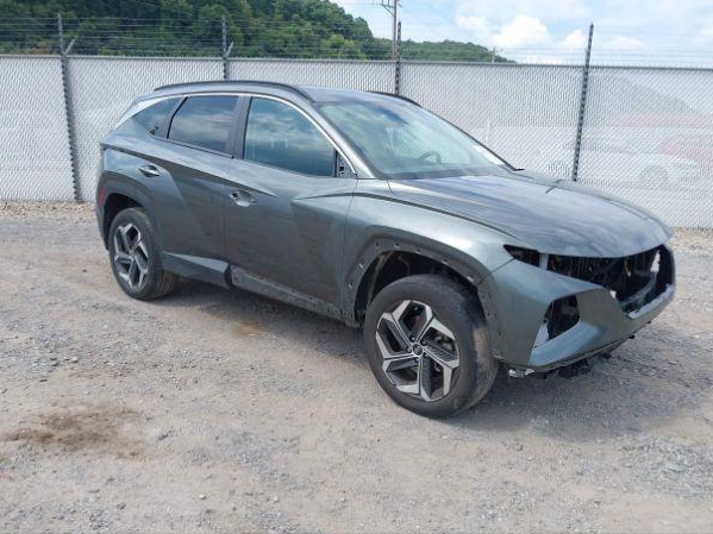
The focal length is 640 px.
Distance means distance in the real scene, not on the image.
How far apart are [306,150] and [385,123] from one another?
0.65 metres

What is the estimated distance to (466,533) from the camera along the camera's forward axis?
265cm

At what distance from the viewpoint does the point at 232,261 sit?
447 cm

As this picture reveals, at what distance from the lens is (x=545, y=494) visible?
2934mm

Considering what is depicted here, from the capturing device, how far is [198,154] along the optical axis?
4636mm

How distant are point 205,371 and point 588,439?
235 centimetres

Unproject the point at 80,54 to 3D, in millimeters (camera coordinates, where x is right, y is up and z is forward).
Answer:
(-4489, 3465, 10391)

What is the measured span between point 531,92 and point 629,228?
621cm

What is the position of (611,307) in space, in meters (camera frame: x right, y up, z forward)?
(1.30, -0.21, 3.24)

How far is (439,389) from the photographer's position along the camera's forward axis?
3.52 m

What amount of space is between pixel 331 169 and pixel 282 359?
1.34 meters

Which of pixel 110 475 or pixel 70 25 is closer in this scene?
pixel 110 475

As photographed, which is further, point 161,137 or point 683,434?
point 161,137

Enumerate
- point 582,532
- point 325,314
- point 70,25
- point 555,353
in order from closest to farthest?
point 582,532
point 555,353
point 325,314
point 70,25

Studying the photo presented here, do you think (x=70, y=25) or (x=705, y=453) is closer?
(x=705, y=453)

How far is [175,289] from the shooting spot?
5.58 metres

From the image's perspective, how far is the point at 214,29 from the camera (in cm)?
1200

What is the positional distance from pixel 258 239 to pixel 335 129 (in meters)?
0.88

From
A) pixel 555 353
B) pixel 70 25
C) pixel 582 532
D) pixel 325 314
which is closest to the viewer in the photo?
pixel 582 532

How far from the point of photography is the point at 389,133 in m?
4.29

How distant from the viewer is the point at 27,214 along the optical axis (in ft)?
30.9

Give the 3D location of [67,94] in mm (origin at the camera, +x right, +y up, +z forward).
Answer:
(-4453, 2658, 9847)

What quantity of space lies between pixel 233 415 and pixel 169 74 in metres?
7.56
